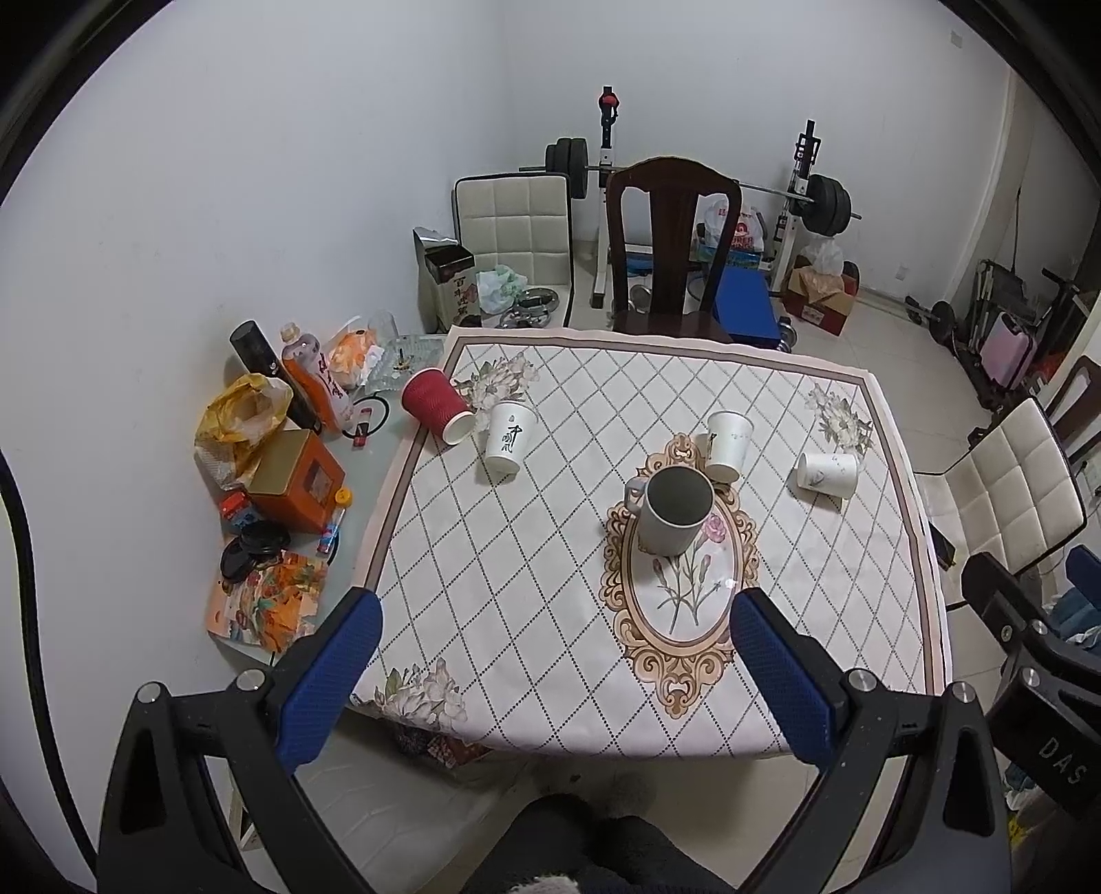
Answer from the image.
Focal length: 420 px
To get the orange box at (296, 478) to the position of the white paper cup at (827, 473), move it in camera terms 754 mm right, 7 mm up and 17 mm forward.
To place the red paper cup at (437, 410) at the white paper cup at (827, 473), the robot would have to move it horizontally to the right in the image.
The red paper cup at (437, 410) sits, compared with the grey mug, to the left in the photo.
